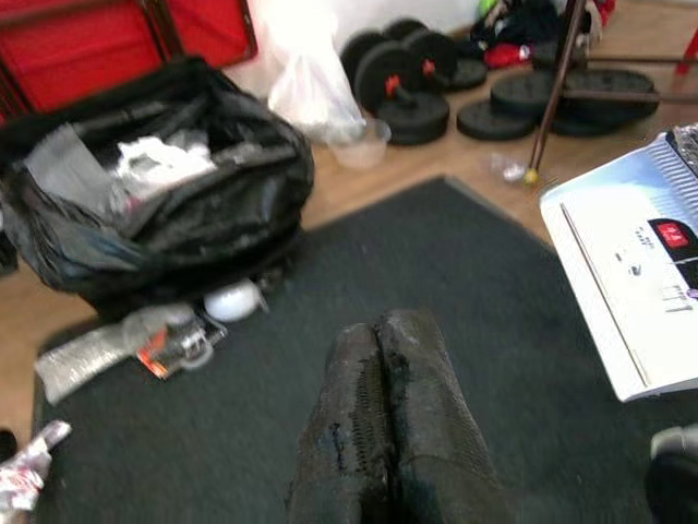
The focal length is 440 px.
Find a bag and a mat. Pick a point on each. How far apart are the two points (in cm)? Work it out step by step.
Bag: at (165, 207), depth ~ 71.2 cm
Mat: at (273, 436), depth ~ 62.8 cm
Gap in the image plane ~ 38.4 cm
Depth gap = 71.2 - 62.8 = 8.4 cm
Total distance = sqrt(gap in the image plane**2 + depth gap**2) = sqrt(38.4**2 + 8.4**2) = 39.3 cm
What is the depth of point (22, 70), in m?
1.000
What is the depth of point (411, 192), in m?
1.024
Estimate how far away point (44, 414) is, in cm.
70.8
